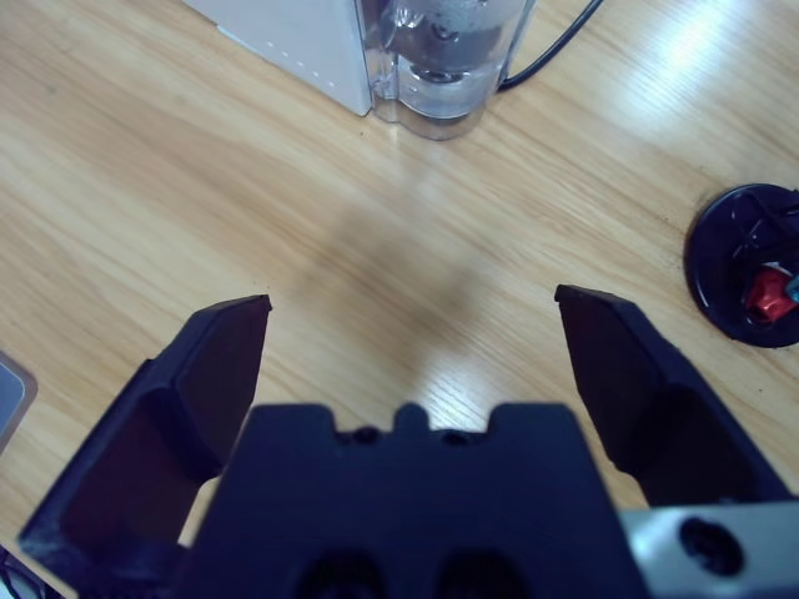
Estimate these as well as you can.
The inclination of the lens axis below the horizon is 84°.
